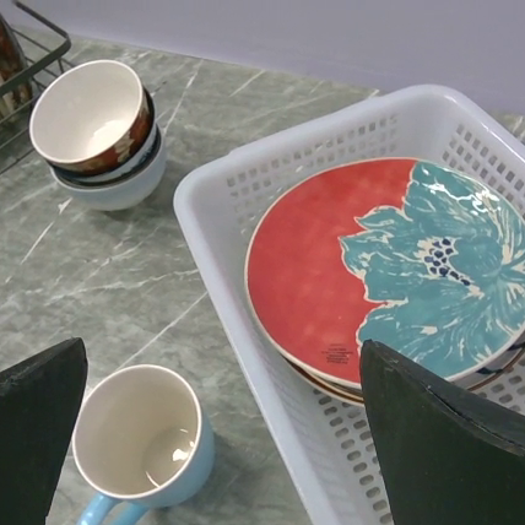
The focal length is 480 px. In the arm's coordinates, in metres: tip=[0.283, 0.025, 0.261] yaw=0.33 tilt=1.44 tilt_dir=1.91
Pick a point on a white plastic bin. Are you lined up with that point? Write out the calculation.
White plastic bin: pixel (328, 130)
Where the gripper would land if lowered straight down: (277, 495)
Gap right in the picture ~ 0.062 m
Gap up in the picture ~ 0.271 m
Picture right, in the arm's axes = (cos(yaw), sin(yaw)) = (cos(0.33), sin(0.33)) = (0.946, 0.324)
Picture up, in the arm's axes = (-sin(yaw), cos(yaw)) = (-0.324, 0.946)
Move = gap right * picture right + gap up * picture up = 0.062 * (0.946, 0.324) + 0.271 * (-0.324, 0.946) = (-0.029, 0.276) m
Goal = tip + move = (0.283, 0.025) + (-0.029, 0.276) = (0.254, 0.301) m
Distance to move = sqrt((-0.029)**2 + 0.276**2) = 0.278 m
Lined up (within 0.02 m)? 0.278 >= 0.02, so no
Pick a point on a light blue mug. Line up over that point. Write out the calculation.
Light blue mug: pixel (144, 454)
Where the gripper would land if lowered straight down: (277, 495)
Gap right in the picture ~ -0.101 m
Gap up in the picture ~ 0.028 m
Picture right, in the arm's axes = (cos(yaw), sin(yaw)) = (cos(0.33), sin(0.33)) = (0.946, 0.324)
Picture up, in the arm's axes = (-sin(yaw), cos(yaw)) = (-0.324, 0.946)
Move = gap right * picture right + gap up * picture up = -0.101 * (0.946, 0.324) + 0.028 * (-0.324, 0.946) = (-0.105, -0.006) m
Goal = tip + move = (0.283, 0.025) + (-0.105, -0.006) = (0.178, 0.019) m
Distance to move = sqrt((-0.105)**2 + (-0.006)**2) = 0.105 m
Lined up before the move (within 0.02 m)? 0.105 >= 0.02, so no
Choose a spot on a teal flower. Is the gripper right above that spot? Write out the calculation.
Teal flower: pixel (437, 264)
Where the gripper would land if lowered straight down: (277, 495)
Gap right in the picture ~ 0.133 m
Gap up in the picture ~ 0.152 m
Picture right, in the arm's axes = (cos(yaw), sin(yaw)) = (cos(0.33), sin(0.33)) = (0.946, 0.324)
Picture up, in the arm's axes = (-sin(yaw), cos(yaw)) = (-0.324, 0.946)
Move = gap right * picture right + gap up * picture up = 0.133 * (0.946, 0.324) + 0.152 * (-0.324, 0.946) = (0.077, 0.187) m
Goal = tip + move = (0.283, 0.025) + (0.077, 0.187) = (0.360, 0.212) m
Distance to move = sqrt(0.077**2 + 0.187**2) = 0.202 m
Lined up (within 0.02 m)? 0.202 >= 0.02, so no
